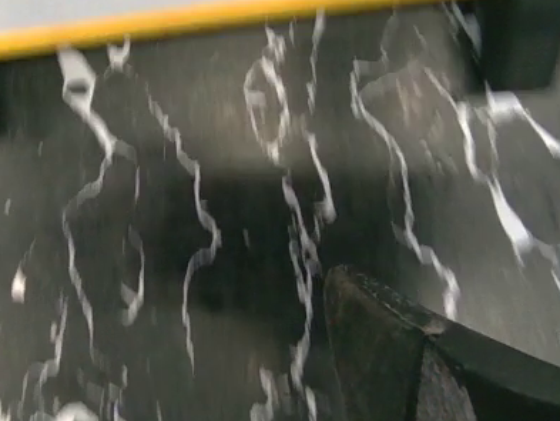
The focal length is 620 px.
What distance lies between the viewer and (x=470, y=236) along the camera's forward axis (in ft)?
0.578

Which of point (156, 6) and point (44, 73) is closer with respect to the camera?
point (156, 6)

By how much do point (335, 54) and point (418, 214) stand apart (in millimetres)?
49

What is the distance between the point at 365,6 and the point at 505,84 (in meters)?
0.040

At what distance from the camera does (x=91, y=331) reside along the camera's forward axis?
0.189m

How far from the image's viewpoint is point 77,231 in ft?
0.604

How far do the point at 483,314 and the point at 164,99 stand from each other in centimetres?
10.7

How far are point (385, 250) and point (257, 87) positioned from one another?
0.057 m

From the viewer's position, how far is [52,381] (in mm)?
193

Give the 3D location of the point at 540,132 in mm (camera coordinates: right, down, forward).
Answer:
(66, -20, 170)

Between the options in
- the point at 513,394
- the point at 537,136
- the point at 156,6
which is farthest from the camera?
the point at 537,136

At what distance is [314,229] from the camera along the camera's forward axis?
7.04 inches

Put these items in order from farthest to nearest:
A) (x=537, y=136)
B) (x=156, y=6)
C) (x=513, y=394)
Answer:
(x=537, y=136) → (x=156, y=6) → (x=513, y=394)

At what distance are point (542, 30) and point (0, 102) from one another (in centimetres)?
14.5

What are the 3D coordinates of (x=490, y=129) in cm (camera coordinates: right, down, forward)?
(5.4, -2.1, 17.1)

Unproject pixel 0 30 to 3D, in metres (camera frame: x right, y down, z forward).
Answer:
(-0.070, -0.045, 0.145)

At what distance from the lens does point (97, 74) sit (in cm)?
17.5

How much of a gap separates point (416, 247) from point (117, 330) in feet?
0.303

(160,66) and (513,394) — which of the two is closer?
(513,394)

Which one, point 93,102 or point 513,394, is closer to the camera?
point 513,394

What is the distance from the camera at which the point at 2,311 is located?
19.0cm

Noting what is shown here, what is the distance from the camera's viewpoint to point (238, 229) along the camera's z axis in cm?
18.0

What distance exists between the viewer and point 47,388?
0.194 metres
